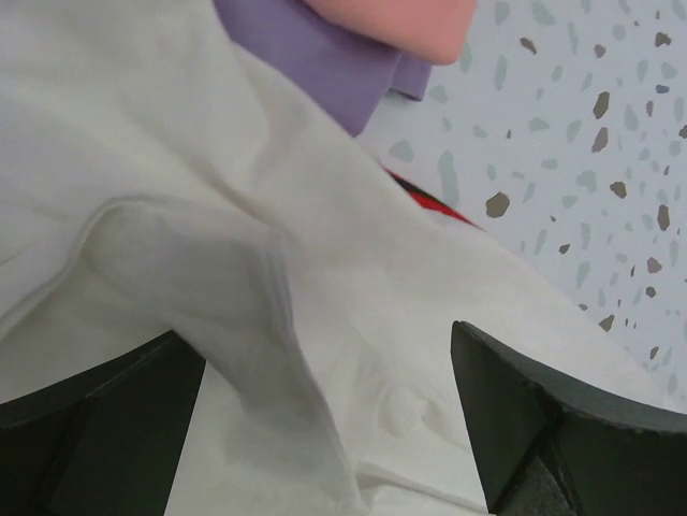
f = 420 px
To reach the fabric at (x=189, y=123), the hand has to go left.
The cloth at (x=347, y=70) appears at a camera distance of 17 cm.
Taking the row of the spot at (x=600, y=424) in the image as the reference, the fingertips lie above it.
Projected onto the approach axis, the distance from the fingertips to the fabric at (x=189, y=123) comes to 6 cm.
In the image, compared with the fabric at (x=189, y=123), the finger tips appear lower.
